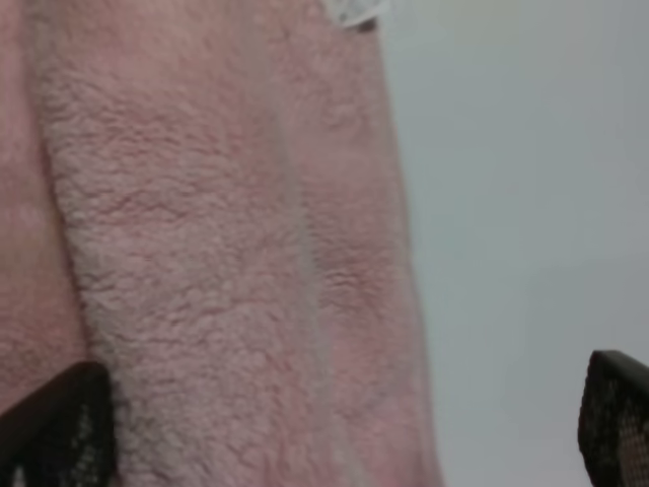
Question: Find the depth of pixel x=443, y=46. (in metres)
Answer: From the lens, pixel x=443, y=46 is about 0.213 m away.

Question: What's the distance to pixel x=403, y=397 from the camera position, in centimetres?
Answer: Relative to the camera, pixel x=403, y=397 sits at a depth of 18.2 cm.

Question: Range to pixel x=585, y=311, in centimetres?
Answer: Pixel x=585, y=311 lies at roughly 22.8 cm from the camera.

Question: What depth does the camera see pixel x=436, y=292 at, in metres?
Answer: In this image, the depth of pixel x=436, y=292 is roughly 0.200 m.

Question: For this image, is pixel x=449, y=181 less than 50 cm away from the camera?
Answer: Yes

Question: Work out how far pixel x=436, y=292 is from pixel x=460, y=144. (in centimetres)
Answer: The vector from pixel x=436, y=292 to pixel x=460, y=144 has a length of 5.2 cm.

